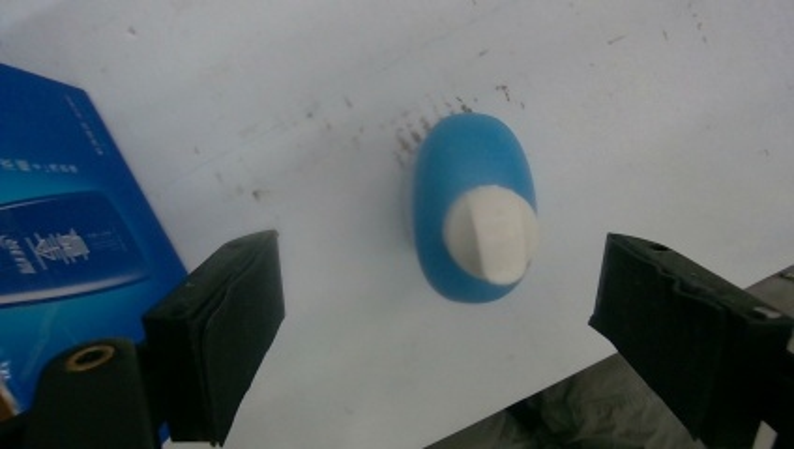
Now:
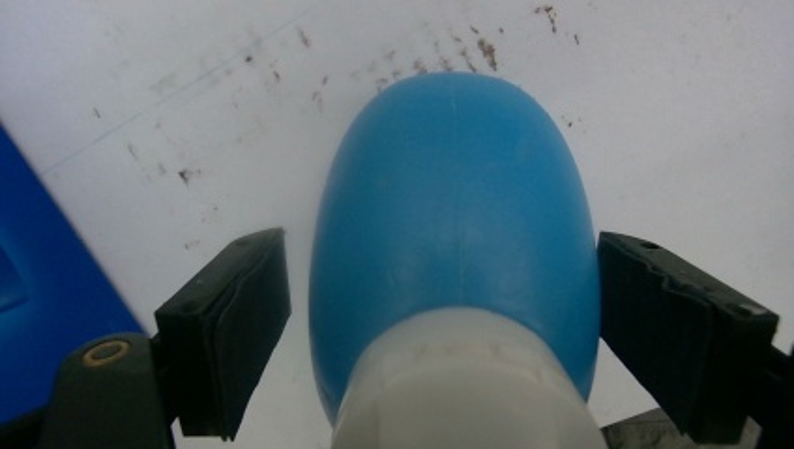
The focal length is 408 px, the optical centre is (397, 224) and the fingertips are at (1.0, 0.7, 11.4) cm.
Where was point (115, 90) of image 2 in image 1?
[212, 135]
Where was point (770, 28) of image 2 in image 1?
[634, 101]
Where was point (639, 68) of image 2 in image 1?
[562, 123]
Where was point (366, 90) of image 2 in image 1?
[389, 135]
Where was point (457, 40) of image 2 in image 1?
[448, 105]
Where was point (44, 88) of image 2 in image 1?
[159, 134]
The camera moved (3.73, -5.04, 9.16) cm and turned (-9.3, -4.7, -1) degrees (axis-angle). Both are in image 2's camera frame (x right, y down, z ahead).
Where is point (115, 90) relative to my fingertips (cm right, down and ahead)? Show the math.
Match in image 1: (212, 135)
Lens distortion: small
With the camera's turn undone = (212, 135) rotated by (9.3, 4.7, 1) degrees = (245, 64)
Parallax in x = 245 - 115 = 130 px
Pixels from centre = 245 - 397 = -152 px
Depth = (focal length · move right - pixels from centre · move ahead) / parallax = (408 · 3.73 - (-152) · 9.16) / 130 = (1521.84 - (-1392.32)) / 130 = 2914.16 / 130 = 22.4 cm
Right of the camera ≈ -15.7 cm
Down from the camera ≈ -7.5 cm
Offset = (right, down, depth) - fingertips = (-15.7, -7.5, 22.4) - (1.0, 0.7, 11.4) = (-16.7, -8.2, 11.0) cm
Between the fingers? no
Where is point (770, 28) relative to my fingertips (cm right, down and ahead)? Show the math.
Match in image 1: (634, 101)
Lens distortion: small
With the camera's turn undone = (634, 101) rotated by (9.3, 4.7, 1) degrees = (703, 20)
Parallax in x = 703 - 770 = -67 px
Pixels from centre = 703 - 397 = 306 px
Depth = (focal length · move right - pixels from centre · move ahead) / parallax = (408 · 3.73 - 306 · 9.16) / (-67) = (1521.84 - 2802.96) / (-67) = -1281.12 / (-67) = 19.1 cm
Right of the camera = (x - centre x) · depth / focal length = (770 - 397) · 19.1 / 408 = 17.5 cm
Down from the camera = (y - centre y) · depth / focal length = (28 - 224) · 19.1 / 408 = -9.2 cm
Offset = (right, down, depth) - fingertips = (17.5, -9.2, 19.1) - (1.0, 0.7, 11.4) = (16.5, -9.9, 7.7) cm
Between the fingers? no
